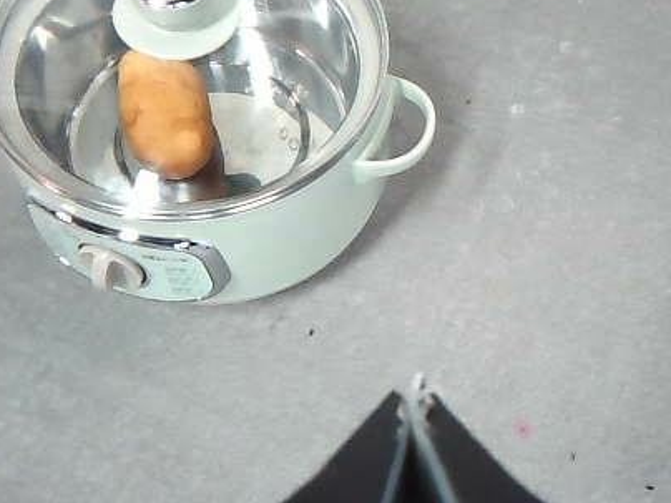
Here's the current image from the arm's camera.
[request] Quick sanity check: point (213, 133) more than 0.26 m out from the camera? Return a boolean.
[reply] true
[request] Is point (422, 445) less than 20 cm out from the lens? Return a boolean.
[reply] true
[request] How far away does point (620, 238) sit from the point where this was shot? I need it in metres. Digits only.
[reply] 0.558
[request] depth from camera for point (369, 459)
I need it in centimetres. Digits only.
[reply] 10.0
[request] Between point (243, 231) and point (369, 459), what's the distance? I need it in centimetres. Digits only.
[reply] 33.8
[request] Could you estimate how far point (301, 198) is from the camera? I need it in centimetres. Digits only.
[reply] 43.1
